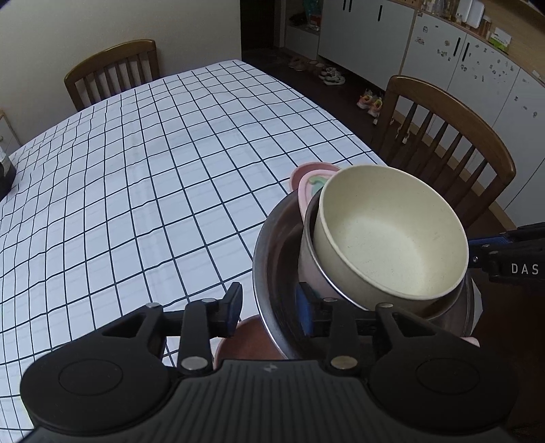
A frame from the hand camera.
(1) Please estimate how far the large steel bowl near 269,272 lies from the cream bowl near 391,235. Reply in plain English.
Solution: They're about 9.8 centimetres apart.
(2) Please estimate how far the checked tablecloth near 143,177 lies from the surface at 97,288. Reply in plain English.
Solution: They're about 17.2 centimetres apart.
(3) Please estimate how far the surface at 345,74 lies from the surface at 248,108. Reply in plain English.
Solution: They're about 225.7 centimetres apart.
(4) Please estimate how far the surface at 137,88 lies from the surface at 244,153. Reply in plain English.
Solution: They're about 41.4 centimetres apart.
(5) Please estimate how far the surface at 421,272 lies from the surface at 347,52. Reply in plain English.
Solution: They're about 240.6 centimetres apart.
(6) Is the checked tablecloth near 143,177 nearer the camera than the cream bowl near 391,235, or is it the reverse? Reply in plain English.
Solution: The cream bowl sits closer.
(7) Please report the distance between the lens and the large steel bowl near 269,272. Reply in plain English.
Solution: About 15.7 centimetres from the camera.
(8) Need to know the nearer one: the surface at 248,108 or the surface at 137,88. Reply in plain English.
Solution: Pretty sure it's the surface at 248,108.
